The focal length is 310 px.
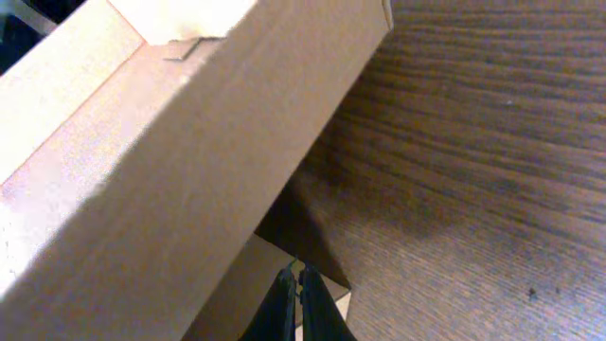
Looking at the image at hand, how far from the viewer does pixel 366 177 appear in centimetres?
12.4

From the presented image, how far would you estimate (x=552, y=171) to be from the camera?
84 millimetres

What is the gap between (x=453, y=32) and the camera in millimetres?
97

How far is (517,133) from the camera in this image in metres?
0.088

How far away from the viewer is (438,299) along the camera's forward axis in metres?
0.109

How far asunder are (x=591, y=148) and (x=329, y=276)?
0.105 metres

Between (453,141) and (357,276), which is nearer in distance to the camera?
(453,141)

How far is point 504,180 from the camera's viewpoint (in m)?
0.091

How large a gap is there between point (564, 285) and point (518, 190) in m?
0.028

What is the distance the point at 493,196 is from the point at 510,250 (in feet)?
0.055

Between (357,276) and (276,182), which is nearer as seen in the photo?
(276,182)

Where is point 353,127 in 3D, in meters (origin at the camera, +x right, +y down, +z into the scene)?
(0.022, -0.017, 0.126)

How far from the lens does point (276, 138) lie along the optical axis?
0.074 m

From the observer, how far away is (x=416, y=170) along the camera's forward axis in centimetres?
11.0

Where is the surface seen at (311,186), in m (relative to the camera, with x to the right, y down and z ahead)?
(0.006, 0.008, 0.145)

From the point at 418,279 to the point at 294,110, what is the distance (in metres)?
0.081

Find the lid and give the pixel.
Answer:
(189, 142)

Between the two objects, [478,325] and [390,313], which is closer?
[478,325]
